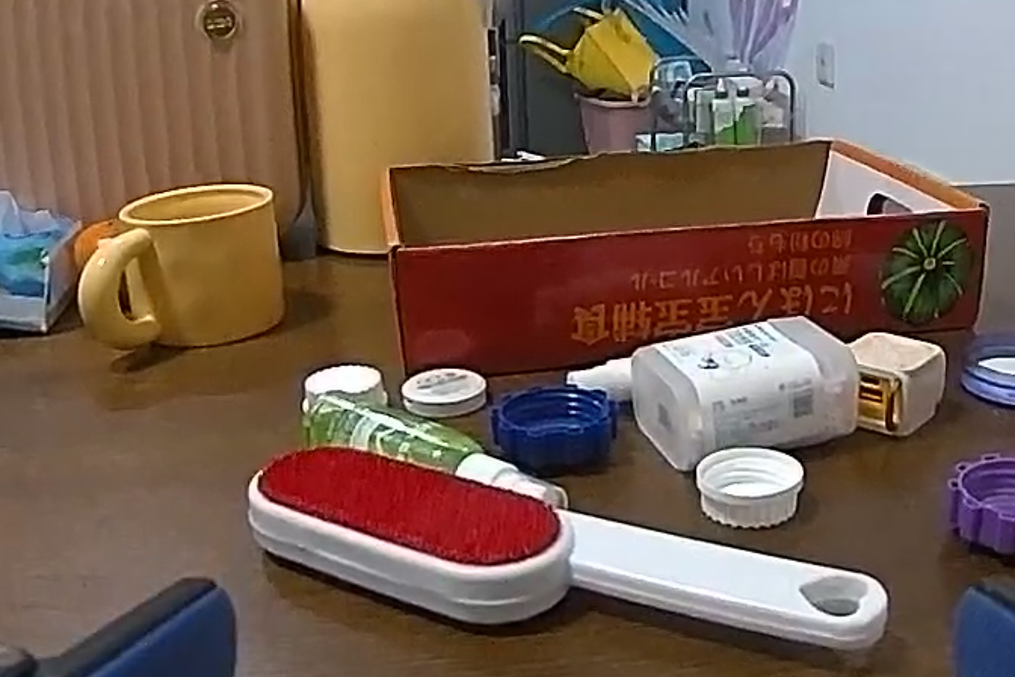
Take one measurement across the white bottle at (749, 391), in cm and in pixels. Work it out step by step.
Physical span: about 9.9 cm
Edge pixels: (635, 414), (856, 371)
Span in pixels = sqrt((856 - 635)^2 + (414 - 371)^2) = 225 px
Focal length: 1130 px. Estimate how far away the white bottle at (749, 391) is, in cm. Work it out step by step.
Depth = focal length * physical span / span in pixels = 1130 * 9.9 / 225 = 49.7 cm
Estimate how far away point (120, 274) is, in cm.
59.2
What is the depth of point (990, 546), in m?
0.391
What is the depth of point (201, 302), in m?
0.630
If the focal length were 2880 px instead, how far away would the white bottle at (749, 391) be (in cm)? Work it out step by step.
Depth = focal length * physical span / span in pixels = 2880 * 9.9 / 225 = 126.7 cm
